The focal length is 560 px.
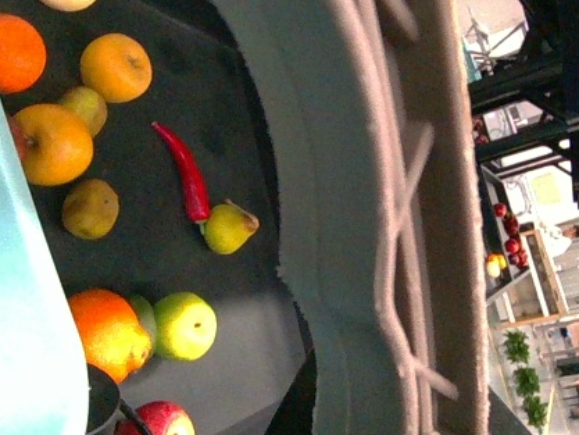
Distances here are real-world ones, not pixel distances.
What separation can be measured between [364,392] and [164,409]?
0.57 m

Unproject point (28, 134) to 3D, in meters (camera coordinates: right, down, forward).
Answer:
(-0.245, -0.079, 0.535)

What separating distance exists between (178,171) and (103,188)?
195 mm

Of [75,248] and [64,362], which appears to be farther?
[75,248]

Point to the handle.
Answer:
(354,220)

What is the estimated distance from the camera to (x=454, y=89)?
61 mm

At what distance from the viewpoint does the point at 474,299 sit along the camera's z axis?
0.06 meters

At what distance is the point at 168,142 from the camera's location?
0.78 metres

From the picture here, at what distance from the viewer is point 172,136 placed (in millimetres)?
775

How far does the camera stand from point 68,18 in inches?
26.66

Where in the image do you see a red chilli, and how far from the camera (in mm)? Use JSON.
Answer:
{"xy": [183, 171], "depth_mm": 779}

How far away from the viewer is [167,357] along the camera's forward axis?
2.132 ft

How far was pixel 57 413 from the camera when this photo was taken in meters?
0.24

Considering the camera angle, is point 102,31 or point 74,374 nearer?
point 74,374

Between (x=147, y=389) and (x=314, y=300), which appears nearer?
(x=314, y=300)

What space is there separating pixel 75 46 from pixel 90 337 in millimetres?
362

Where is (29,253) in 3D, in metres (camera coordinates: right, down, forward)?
(-0.099, 0.014, 0.218)

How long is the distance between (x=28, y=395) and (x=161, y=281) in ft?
1.50

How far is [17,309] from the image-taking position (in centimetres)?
22.6
